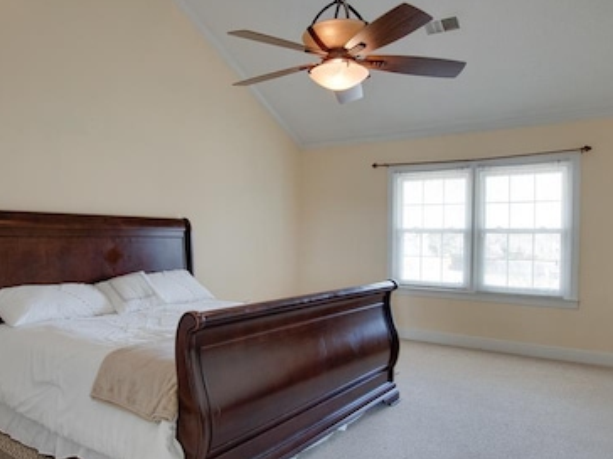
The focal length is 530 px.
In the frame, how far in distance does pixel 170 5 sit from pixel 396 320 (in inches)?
162

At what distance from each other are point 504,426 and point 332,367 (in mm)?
1276

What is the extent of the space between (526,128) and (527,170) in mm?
421

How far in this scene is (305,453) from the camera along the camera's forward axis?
293 cm

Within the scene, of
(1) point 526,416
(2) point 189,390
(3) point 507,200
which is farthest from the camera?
(3) point 507,200

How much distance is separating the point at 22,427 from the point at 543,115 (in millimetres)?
5131

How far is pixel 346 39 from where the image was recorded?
2.66 meters

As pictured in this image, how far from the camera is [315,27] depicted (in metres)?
2.63

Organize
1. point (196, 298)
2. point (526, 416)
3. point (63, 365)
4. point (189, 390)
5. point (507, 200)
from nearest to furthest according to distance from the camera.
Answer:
point (189, 390) < point (63, 365) < point (526, 416) < point (196, 298) < point (507, 200)

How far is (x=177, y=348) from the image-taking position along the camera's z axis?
216cm

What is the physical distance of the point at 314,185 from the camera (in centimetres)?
684

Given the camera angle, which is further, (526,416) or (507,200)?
(507,200)

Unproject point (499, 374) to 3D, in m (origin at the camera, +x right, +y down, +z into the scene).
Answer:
(1.69, 1.28, 4.73)

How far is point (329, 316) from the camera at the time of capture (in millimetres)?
3140

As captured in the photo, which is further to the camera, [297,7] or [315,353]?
[297,7]

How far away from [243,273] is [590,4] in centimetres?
400

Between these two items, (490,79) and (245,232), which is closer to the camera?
(490,79)

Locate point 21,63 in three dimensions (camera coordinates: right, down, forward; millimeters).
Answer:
(-2120, -1232, 3865)

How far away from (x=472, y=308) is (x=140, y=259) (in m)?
3.46

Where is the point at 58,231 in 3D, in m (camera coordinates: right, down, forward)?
(-1.89, 0.02, 3.94)

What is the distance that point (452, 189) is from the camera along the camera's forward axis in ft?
19.4

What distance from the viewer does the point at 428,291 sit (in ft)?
19.6

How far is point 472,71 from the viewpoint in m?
4.99
